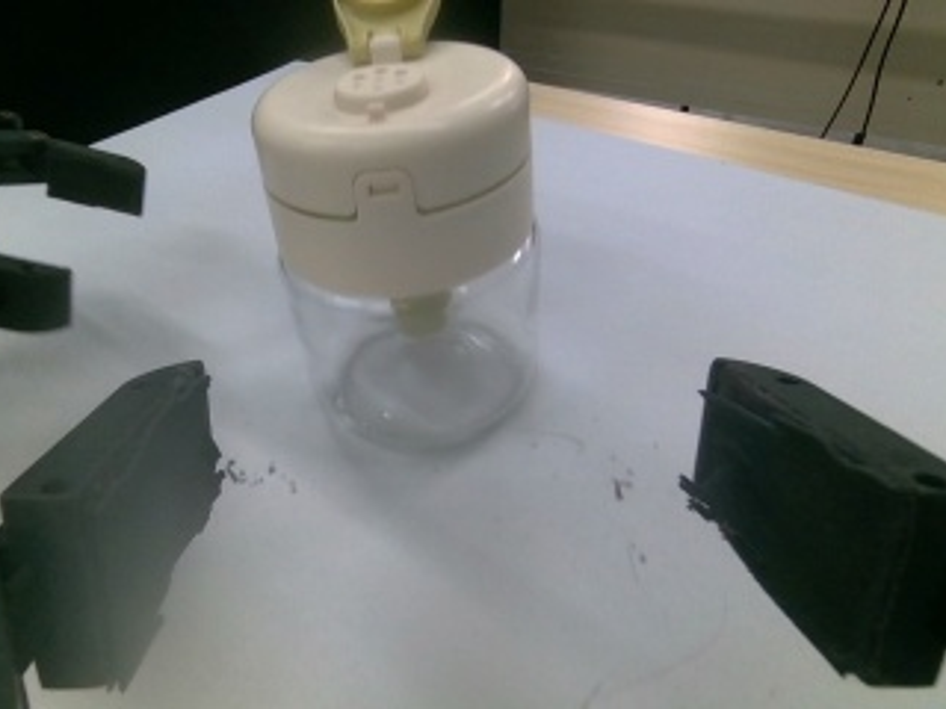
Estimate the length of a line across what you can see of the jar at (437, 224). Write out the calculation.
Physical span ≈ 7.3 cm
Edges: (275, 233), (532, 219)
Span in the image = √((532 - 275)² + (233 - 219)²) = 257 px
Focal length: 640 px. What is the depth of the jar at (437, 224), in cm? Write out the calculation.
Depth = focal length × physical span / span in the image = 640 × 7.3 / 257 = 18.2 cm
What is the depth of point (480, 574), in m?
0.189
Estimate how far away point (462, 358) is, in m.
0.202
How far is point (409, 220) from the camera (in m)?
0.161
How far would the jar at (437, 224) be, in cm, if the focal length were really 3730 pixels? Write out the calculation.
Depth = focal length × physical span / span in the image = 3730 × 7.3 / 257 = 105.9 cm
